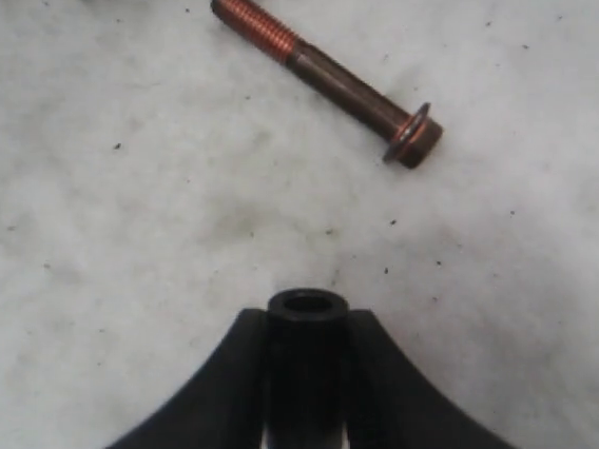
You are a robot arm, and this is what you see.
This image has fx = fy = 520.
Prompt: i need the depth for the rusty metal bolt at <330, 75>
Response: About 0.148 m

Prompt: Guess how far the black cylindrical sleeve at <308, 391> is from the lens.
Response: About 0.108 m

Prompt: Please tell me whether the spot at <272, 358> or the spot at <85, 213> is farther from the camera.
Response: The spot at <85, 213>

Prompt: The spot at <179, 320> and the spot at <452, 437>: which one is nearer to the camera?
Response: The spot at <452, 437>

Prompt: Let me know the depth of the spot at <264, 1>.
Response: About 0.155 m

